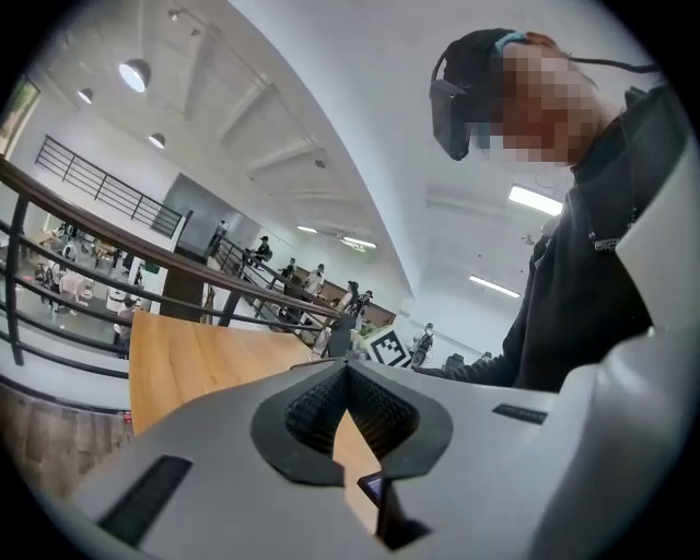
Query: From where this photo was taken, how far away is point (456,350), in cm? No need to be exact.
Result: From the lens, point (456,350) is about 341 cm away.
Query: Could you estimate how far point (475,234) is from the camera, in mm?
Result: The estimated depth of point (475,234) from the camera is 2481 mm.
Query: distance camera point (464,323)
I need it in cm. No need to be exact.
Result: Measured from the camera, point (464,323) is 350 cm away.
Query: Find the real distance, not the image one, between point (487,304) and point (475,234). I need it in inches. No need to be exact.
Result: The 3D distance between point (487,304) and point (475,234) comes to 80 in.
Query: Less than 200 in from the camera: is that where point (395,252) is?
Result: yes
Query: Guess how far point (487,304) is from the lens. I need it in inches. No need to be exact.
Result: Point (487,304) sits 132 in from the camera.
